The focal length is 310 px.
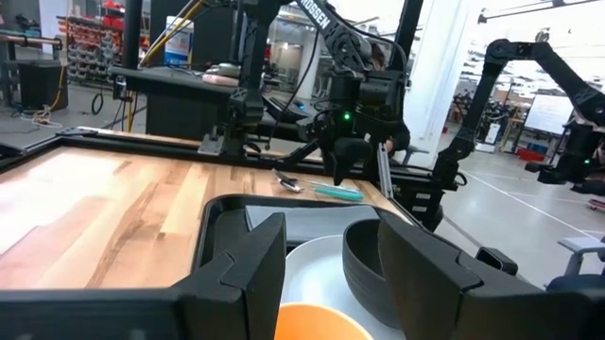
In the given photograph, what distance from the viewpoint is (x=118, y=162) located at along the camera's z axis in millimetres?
640

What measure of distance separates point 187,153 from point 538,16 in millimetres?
5499

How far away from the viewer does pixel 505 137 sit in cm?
476.2

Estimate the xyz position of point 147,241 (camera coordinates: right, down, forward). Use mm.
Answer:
(-212, 92, 410)

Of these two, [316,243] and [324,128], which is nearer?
[316,243]

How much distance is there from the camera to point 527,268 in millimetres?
2266

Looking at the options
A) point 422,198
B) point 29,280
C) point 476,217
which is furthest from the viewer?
point 476,217

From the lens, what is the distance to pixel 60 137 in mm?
671

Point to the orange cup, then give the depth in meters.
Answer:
(317,322), 0.223 meters

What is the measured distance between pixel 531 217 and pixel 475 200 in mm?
576

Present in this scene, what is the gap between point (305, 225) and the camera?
498mm

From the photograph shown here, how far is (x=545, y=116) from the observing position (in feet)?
14.47

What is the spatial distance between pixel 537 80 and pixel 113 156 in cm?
552.9

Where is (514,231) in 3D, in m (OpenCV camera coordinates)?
(1.973, 0.554, 2.852)

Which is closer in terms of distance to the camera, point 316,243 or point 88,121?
point 316,243

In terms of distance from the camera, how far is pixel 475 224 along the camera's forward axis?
9.363ft

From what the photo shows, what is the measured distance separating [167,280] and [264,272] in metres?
0.33

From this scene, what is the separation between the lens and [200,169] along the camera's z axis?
0.69 meters
